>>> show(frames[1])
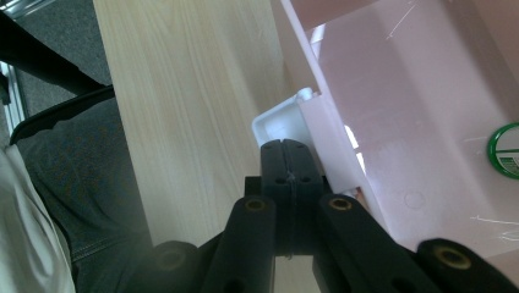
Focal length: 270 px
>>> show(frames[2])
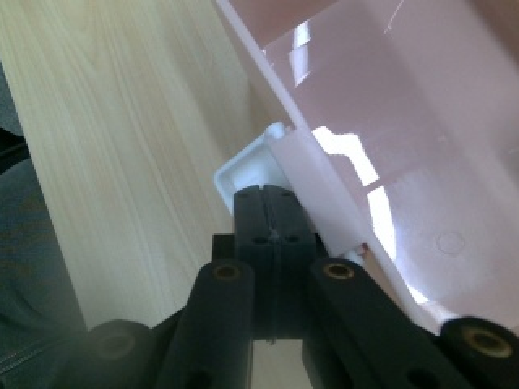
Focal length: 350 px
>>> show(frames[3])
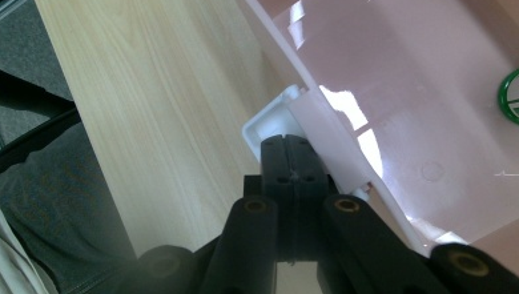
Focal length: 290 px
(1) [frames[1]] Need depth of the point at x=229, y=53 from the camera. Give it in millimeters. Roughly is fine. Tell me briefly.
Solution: 230 millimeters, roughly.
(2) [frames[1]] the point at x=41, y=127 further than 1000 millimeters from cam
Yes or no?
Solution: No
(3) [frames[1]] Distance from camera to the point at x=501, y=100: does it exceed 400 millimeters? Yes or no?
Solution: No
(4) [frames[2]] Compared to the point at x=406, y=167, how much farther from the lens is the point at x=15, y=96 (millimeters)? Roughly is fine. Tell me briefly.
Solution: Approximately 38 millimeters.
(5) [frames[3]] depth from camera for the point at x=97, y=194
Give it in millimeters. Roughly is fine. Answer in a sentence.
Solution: The point at x=97, y=194 sits about 316 millimeters away.
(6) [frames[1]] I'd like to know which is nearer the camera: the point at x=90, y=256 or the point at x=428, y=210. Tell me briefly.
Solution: Closer: the point at x=428, y=210
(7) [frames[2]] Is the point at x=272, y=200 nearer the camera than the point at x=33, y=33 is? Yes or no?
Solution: Yes
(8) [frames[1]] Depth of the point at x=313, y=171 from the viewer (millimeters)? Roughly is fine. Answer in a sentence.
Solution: The point at x=313, y=171 sits about 87 millimeters away.
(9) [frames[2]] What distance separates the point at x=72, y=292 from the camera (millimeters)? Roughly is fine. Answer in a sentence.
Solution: The depth is 318 millimeters.
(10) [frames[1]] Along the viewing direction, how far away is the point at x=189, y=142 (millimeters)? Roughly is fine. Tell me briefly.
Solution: 230 millimeters from the camera.
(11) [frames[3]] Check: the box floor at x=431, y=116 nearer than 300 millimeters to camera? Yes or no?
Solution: Yes
